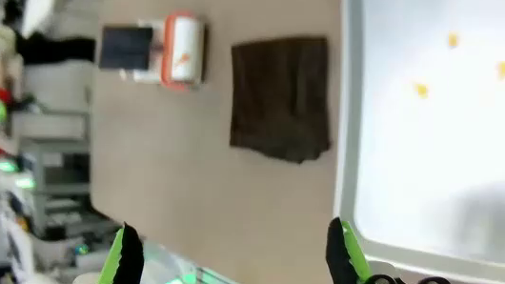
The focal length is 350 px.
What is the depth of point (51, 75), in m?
2.723
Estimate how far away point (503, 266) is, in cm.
24.9
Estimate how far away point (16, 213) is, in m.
2.136
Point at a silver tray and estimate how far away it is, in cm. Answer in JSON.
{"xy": [431, 181], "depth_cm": 32.2}
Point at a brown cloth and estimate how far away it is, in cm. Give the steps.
Position in the image: (280, 74)
Endpoints: (280, 39), (280, 158)
Apparent span = 158 − 39 = 119 px
Real span ≈ 16.4 cm
Distance = focal length × real span / apparent span = 350 × 16.4 / 119 = 48.2 cm
